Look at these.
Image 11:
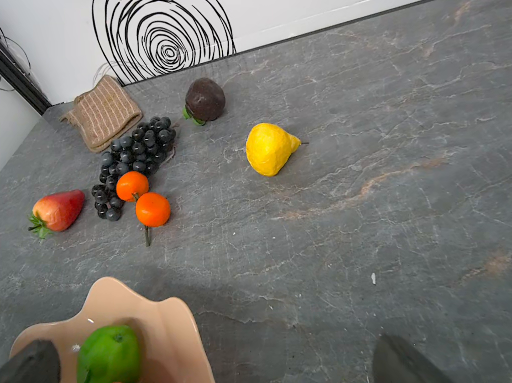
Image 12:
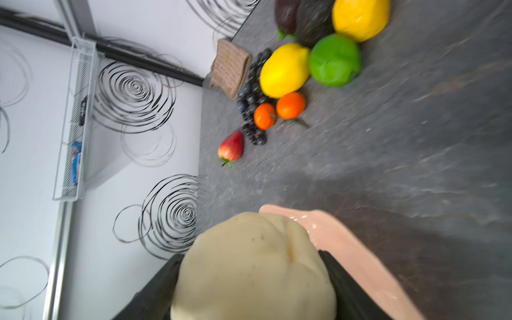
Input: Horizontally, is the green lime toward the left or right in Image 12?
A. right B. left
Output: A.
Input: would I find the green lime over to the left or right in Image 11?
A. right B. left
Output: B.
